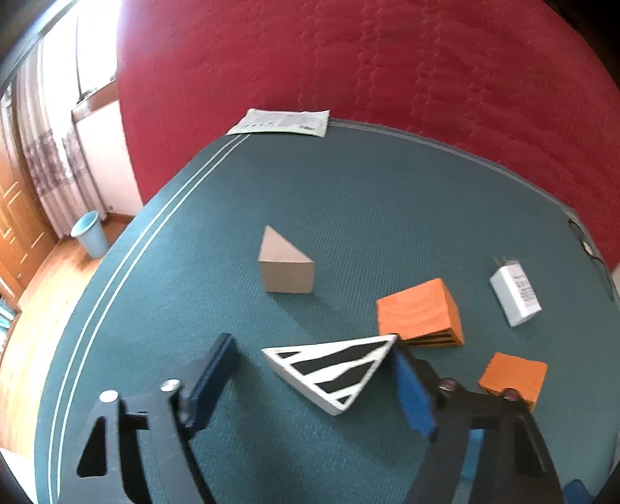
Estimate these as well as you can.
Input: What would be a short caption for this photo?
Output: Gripper reaching for a striped block
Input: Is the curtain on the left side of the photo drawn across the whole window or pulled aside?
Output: Pulled aside
Input: If I drew a straight line from the white charger at column 515, row 295 to the tan wedge at column 285, row 268, how long would it be? Tell me briefly.
Output: Close to 6.1 in.
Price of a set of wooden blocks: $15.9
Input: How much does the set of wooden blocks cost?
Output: The set of wooden blocks costs $15.9.
Input: Say whether the black-and-white striped wedge at column 333, row 368 is located less than 5.9 in from the camera that shot this. True or false?
Output: true
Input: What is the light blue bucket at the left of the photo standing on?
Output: The wooden floor
Input: Which is nearest the camera out of the green table mat at column 349, row 202 and the white charger at column 515, row 295? Tell me briefly.
Output: The white charger is in front.
